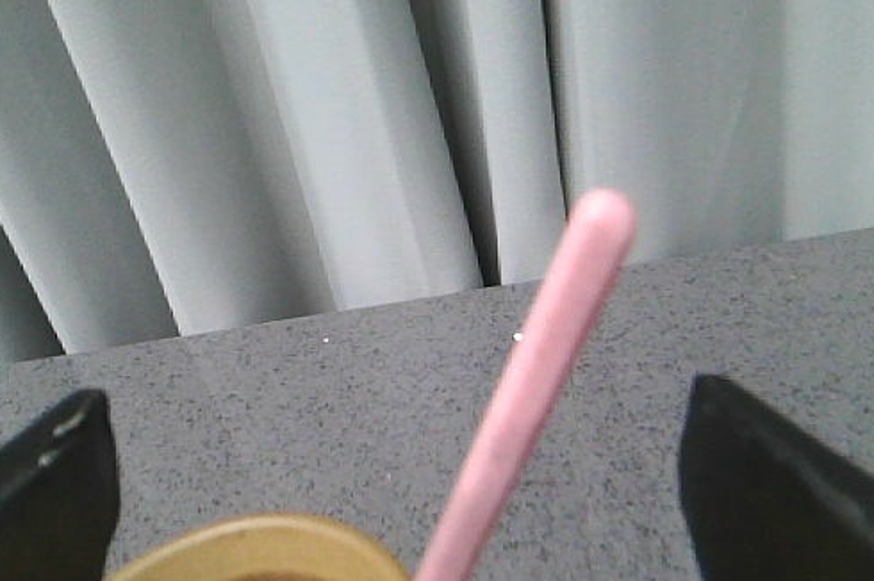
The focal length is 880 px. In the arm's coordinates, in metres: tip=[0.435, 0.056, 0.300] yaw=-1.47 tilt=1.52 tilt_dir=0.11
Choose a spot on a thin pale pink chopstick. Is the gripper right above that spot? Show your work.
Thin pale pink chopstick: at (593, 246)
Going straight down, the gripper lands: below the picture
Gap right in the picture: about 0.029 m
Gap up in the picture: about 0.004 m
Picture right, in the arm's axes = (cos(yaw), sin(yaw)) = (cos(-1.47), sin(-1.47)) = (0.101, -0.995)
Picture up, in the arm's axes = (-sin(yaw), cos(yaw)) = (0.995, 0.101)
Move = gap right * picture right + gap up * picture up = 0.029 * (0.101, -0.995) + 0.004 * (0.995, 0.101) = (0.007, -0.028) m
New position = tip + move = (0.435, 0.056) + (0.007, -0.028) = (0.442, 0.028) m
Length of the move = sqrt(0.007^2 + (-0.028)^2) = 0.029 m
Lined up (within 0.02 m)? 0.029 >= 0.02, so no
